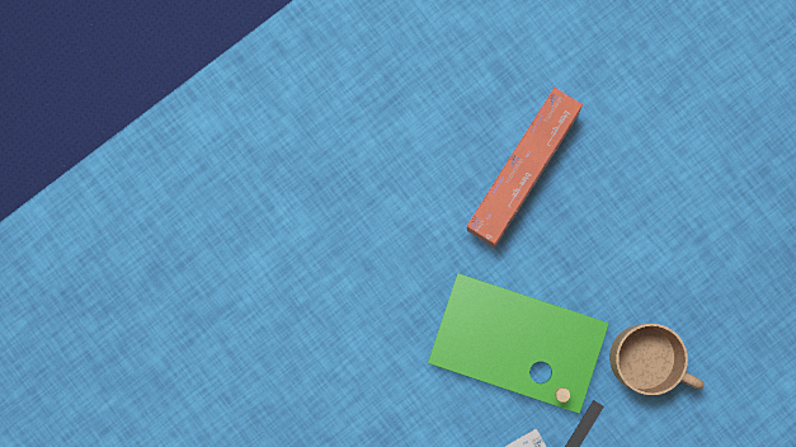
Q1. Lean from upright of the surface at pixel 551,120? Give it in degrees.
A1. 90

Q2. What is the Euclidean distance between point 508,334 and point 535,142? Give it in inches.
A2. 8

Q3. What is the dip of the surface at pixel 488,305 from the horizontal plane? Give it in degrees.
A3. 0

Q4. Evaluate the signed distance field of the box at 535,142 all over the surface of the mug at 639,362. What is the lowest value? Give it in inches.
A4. 7

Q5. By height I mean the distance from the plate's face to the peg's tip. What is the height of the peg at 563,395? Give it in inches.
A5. 1

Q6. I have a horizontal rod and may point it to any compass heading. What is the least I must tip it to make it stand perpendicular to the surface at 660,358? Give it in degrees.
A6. 90

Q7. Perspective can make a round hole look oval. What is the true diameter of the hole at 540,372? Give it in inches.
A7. 1

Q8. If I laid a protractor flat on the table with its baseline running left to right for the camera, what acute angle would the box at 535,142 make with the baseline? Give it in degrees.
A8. 57

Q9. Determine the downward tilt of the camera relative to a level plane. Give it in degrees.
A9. 82

